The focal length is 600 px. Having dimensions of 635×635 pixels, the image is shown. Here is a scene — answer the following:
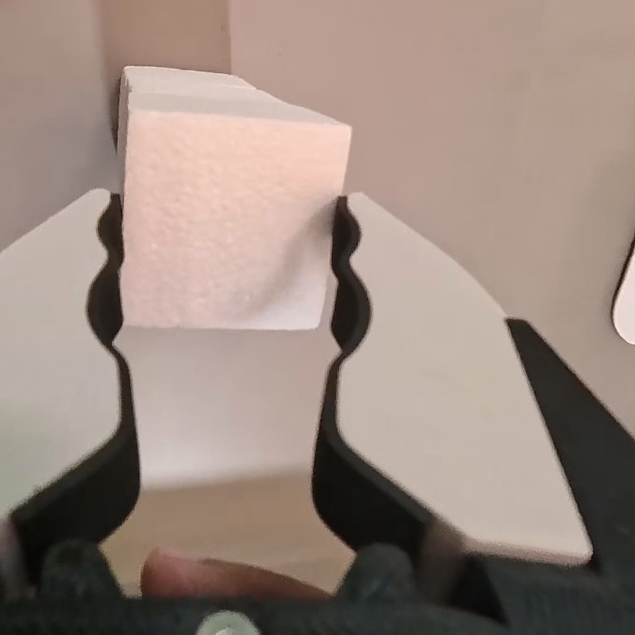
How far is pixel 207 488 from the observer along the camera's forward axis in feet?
1.16

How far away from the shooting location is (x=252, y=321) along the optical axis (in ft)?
0.47

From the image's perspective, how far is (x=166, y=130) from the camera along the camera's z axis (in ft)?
0.38

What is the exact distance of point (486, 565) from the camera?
69 millimetres

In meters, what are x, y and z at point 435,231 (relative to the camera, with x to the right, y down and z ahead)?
(0.060, -0.049, 0.327)

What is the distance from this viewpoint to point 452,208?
0.32m

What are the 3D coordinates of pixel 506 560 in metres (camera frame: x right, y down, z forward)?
(0.019, 0.024, 0.069)

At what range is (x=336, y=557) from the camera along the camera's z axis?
412mm

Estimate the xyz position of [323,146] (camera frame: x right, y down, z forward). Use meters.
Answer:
(0.001, -0.039, 0.129)

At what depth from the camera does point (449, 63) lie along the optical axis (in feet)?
0.94

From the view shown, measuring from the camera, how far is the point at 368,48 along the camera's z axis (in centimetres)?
27.0

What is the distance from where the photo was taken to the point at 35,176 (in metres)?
0.24
